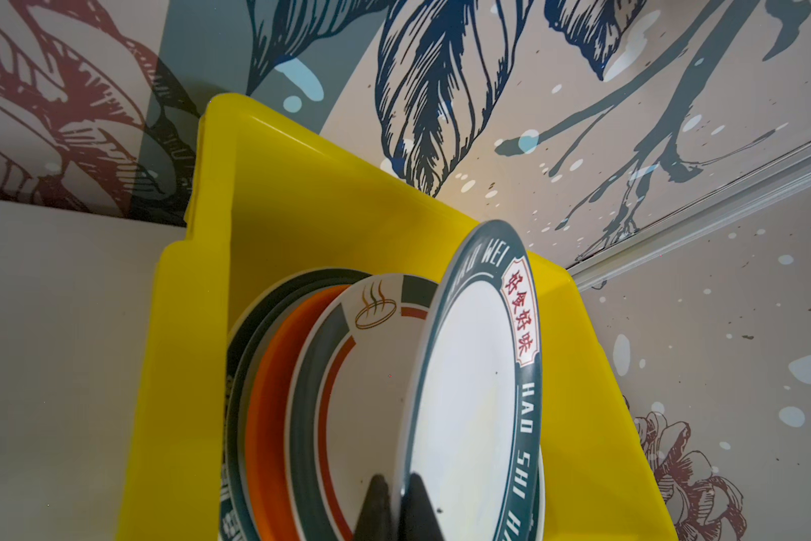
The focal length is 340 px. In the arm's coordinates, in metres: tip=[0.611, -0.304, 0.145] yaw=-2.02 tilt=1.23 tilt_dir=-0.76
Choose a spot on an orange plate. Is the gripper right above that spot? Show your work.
Orange plate: pixel (267, 446)
Where the gripper would land: (279, 514)
Gap right in the image ≈ -0.011 m
Gap up in the image ≈ 0.023 m
Image right, in the arm's axes = (cos(yaw), sin(yaw)) = (cos(-2.02), sin(-2.02)) = (-0.434, -0.901)
Image up, in the arm's axes = (-sin(yaw), cos(yaw)) = (0.901, -0.434)
Move = gap right × image right + gap up × image up = -0.011 × (-0.434, -0.901) + 0.023 × (0.901, -0.434) = (0.025, 0.000) m
Goal = tip + move = (0.611, -0.304) + (0.025, 0.000) = (0.636, -0.304) m
Length of the move = √(0.025² + 0.000²) = 0.025 m
Lined up (within 0.02 m)? 0.025 ≥ 0.02, so no
